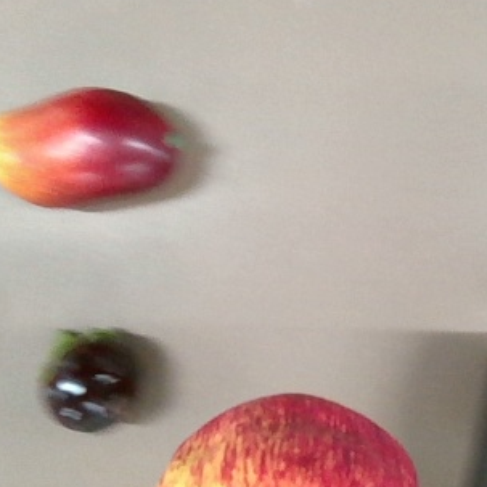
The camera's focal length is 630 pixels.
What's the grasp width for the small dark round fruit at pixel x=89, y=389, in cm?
5.3
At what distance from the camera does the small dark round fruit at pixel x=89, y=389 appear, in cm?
37.1
